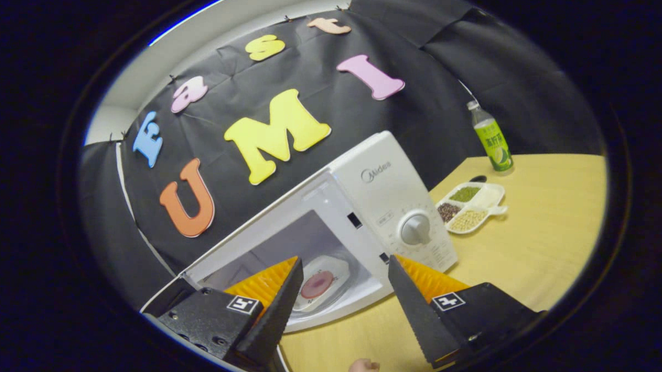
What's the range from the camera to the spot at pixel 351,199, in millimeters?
I'd estimate 174 mm.

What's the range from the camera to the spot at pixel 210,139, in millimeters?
I'd estimate 558 mm.

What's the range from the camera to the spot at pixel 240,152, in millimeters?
I'd estimate 574 mm.

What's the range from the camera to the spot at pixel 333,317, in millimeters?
I'd estimate 220 mm.

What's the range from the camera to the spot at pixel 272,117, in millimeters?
I'd estimate 585 mm.

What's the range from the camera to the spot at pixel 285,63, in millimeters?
I'd estimate 594 mm.

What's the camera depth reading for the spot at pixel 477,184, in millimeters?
Around 311 mm.

